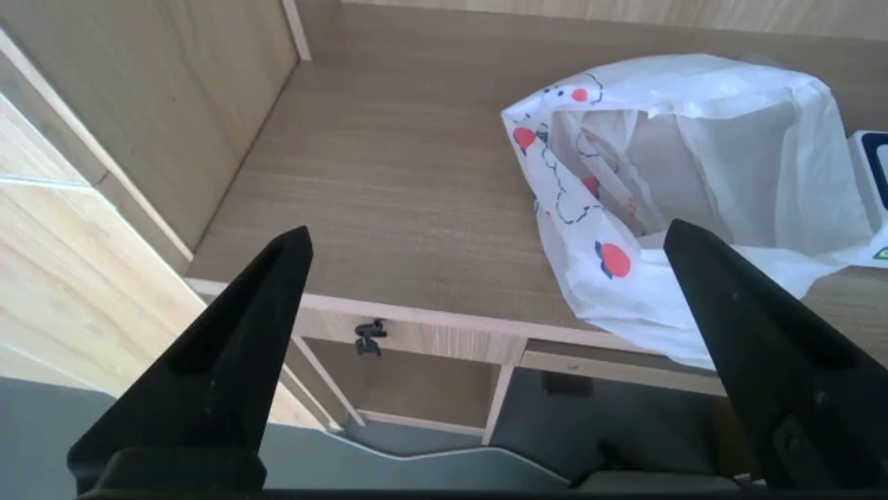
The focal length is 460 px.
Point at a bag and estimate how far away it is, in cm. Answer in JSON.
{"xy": [694, 181], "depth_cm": 46.6}
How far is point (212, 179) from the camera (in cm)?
43.8
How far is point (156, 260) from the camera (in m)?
0.395
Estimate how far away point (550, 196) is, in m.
0.368
